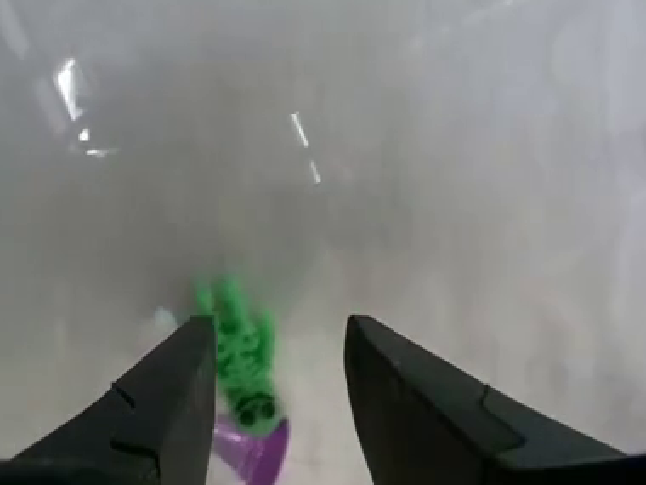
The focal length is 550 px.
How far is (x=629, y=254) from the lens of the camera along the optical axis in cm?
14.8

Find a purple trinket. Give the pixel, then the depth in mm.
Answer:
(257, 458), 128 mm

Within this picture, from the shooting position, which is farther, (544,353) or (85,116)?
(544,353)

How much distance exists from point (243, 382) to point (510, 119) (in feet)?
0.274

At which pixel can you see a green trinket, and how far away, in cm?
[243,351], 11.7 cm

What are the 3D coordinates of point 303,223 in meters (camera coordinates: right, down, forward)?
(-0.005, -0.004, 0.123)

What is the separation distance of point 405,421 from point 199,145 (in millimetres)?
67

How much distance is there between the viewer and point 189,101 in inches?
4.38

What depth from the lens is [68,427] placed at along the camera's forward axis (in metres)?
0.060

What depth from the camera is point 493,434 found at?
0.067m

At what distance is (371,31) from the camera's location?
11.9 cm

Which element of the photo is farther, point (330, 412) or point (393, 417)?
point (330, 412)

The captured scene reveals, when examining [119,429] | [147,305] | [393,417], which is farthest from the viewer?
[147,305]

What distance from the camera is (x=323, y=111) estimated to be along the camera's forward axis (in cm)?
11.9

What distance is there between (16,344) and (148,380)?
5.6 cm

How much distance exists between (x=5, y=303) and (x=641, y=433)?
0.166 m

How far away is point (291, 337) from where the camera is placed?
128mm

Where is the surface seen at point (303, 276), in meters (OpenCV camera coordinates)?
(-0.005, 0.008, 0.126)

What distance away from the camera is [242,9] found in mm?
111
